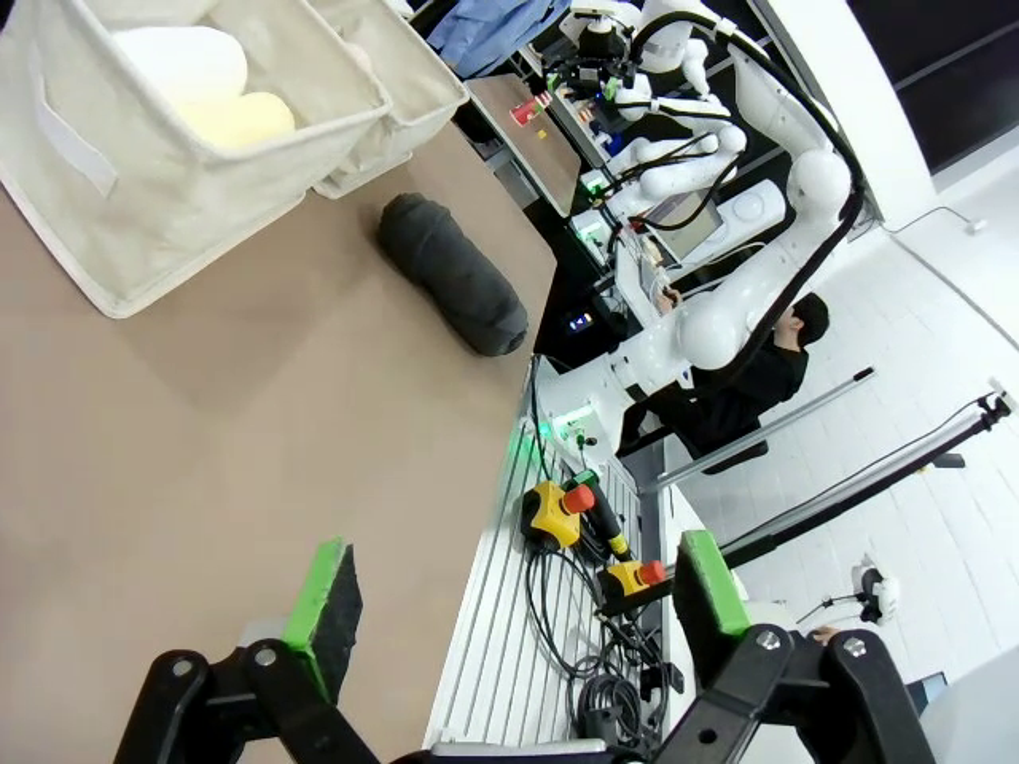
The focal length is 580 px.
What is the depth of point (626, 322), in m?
2.372
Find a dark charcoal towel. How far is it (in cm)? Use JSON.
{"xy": [422, 239], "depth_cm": 58.1}
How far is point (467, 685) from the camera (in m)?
0.590
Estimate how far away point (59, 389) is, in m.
0.250
